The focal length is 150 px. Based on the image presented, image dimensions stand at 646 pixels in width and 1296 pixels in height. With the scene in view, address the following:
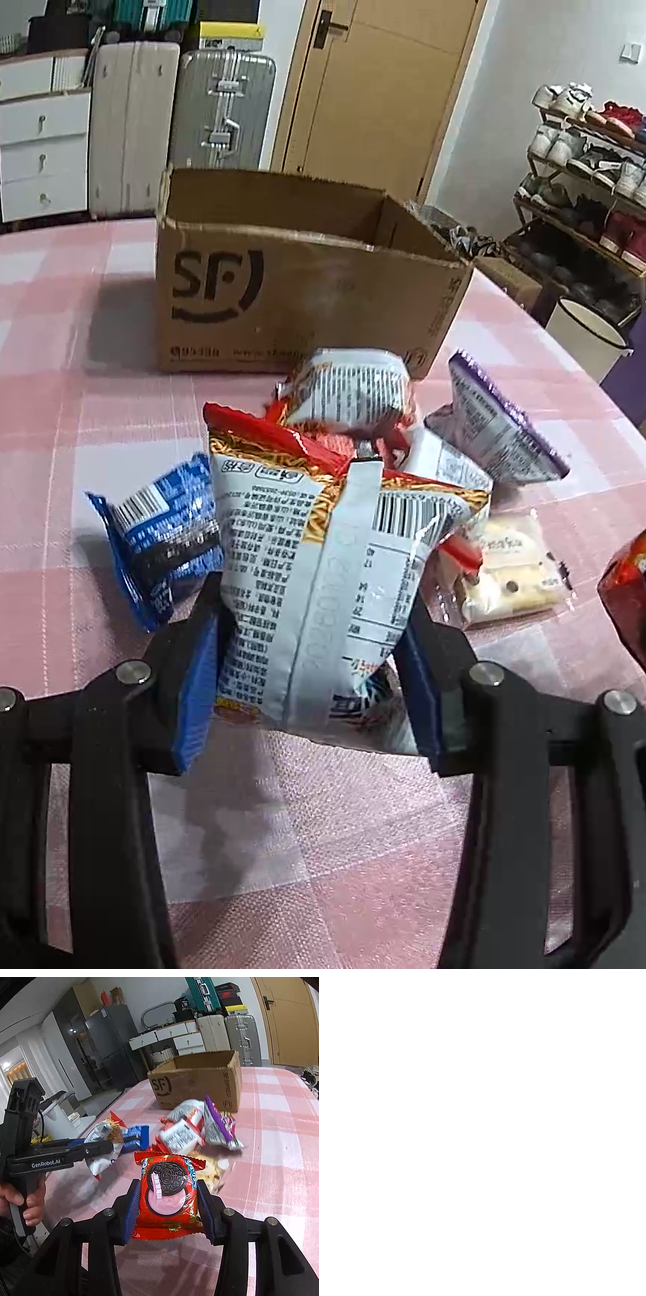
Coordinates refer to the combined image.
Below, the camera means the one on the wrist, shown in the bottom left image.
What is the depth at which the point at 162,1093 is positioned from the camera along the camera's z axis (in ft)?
1.185

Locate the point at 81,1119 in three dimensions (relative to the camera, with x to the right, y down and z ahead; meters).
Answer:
(-0.539, -0.124, 0.945)

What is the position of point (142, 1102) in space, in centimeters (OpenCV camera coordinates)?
(-5.6, -11.3, 49.3)

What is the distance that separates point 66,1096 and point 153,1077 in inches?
72.56

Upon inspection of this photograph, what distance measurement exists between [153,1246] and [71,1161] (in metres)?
0.137

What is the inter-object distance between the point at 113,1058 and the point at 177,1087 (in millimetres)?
2324

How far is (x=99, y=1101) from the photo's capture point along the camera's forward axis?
2.723 metres

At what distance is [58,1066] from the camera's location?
108.55 inches

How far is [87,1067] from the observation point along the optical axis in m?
2.590

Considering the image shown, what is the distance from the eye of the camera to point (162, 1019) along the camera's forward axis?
72.41 inches

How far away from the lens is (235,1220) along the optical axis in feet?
0.201

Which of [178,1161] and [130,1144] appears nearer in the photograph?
[178,1161]

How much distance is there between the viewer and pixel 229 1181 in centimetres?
18.1

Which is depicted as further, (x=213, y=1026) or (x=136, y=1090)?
(x=213, y=1026)

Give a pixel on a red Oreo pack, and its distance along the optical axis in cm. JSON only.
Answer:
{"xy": [168, 1193], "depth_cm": 9.6}

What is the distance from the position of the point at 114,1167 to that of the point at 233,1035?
184.9 centimetres

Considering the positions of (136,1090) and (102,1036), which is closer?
(136,1090)

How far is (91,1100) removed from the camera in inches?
122.07
